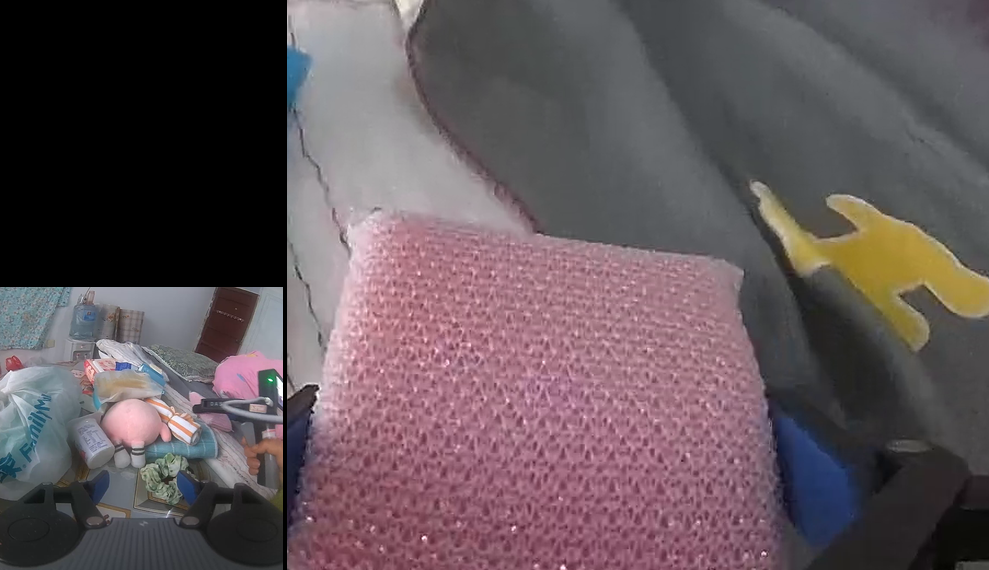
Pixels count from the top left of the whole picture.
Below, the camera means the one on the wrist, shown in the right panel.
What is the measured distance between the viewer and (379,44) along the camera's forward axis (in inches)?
10.82

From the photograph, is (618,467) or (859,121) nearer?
(618,467)

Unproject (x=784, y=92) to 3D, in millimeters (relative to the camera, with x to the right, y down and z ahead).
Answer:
(55, -70, 292)

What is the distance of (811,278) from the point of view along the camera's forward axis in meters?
0.222

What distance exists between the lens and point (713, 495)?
112 mm

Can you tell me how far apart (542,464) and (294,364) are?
10.9 centimetres

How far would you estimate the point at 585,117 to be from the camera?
25.9cm

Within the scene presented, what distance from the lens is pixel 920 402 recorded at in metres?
0.194

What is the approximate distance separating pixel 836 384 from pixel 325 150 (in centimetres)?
16.3

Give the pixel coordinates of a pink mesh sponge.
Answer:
(539, 408)

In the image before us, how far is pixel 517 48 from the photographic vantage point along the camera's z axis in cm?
28.0

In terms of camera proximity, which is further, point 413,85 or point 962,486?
point 413,85

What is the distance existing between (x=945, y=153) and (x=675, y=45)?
109mm

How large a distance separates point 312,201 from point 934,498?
195mm

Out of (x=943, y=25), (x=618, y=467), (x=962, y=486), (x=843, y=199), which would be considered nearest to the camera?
(x=962, y=486)

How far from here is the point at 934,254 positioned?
24.0 cm

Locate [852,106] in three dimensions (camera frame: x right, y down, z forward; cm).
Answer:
(8.1, -6.5, 29.5)

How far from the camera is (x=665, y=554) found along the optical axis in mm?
108
